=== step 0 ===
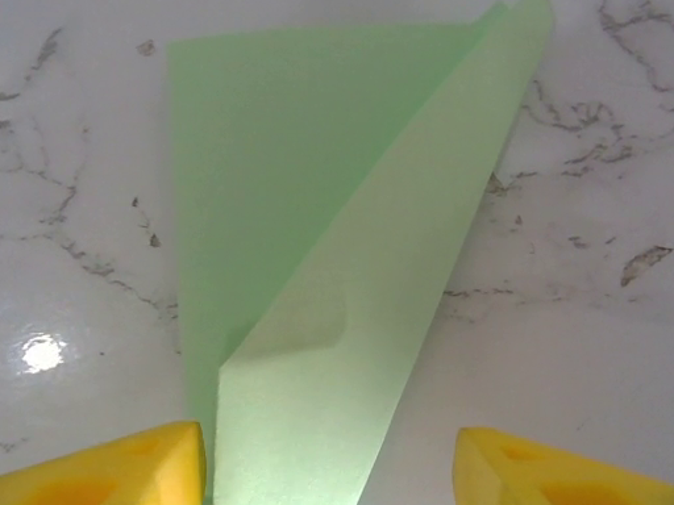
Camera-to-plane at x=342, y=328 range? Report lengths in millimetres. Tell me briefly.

119 millimeters or so.

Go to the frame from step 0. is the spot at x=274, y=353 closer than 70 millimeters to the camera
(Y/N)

N

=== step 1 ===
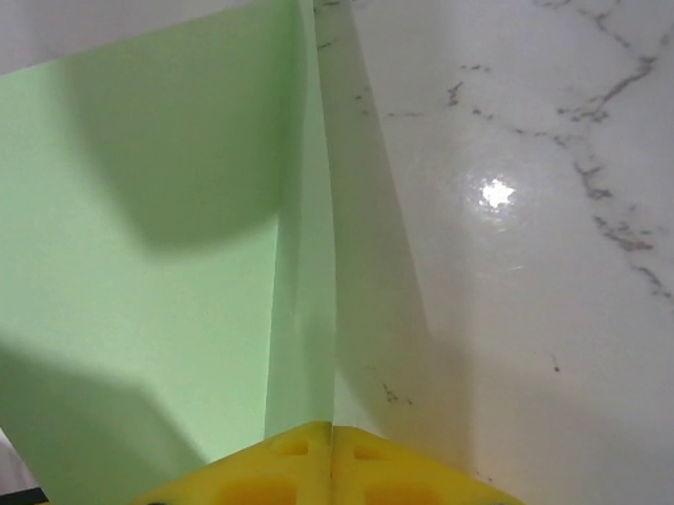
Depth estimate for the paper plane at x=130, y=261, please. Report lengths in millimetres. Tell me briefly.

Roughly 111 millimeters from the viewpoint.

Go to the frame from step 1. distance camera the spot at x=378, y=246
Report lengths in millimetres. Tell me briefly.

Roughly 91 millimeters from the viewpoint.

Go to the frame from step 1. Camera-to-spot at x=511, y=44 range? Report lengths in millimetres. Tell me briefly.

About 70 millimeters.

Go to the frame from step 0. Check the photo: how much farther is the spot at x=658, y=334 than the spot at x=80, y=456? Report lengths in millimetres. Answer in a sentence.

The gap is 49 millimeters.

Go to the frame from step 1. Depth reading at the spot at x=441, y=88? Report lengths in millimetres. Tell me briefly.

79 millimeters from the camera.

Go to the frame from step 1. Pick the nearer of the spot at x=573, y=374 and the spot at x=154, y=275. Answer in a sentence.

The spot at x=573, y=374 is nearer.

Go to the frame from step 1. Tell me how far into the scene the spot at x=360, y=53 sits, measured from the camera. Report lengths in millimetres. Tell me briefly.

90 millimeters or so.

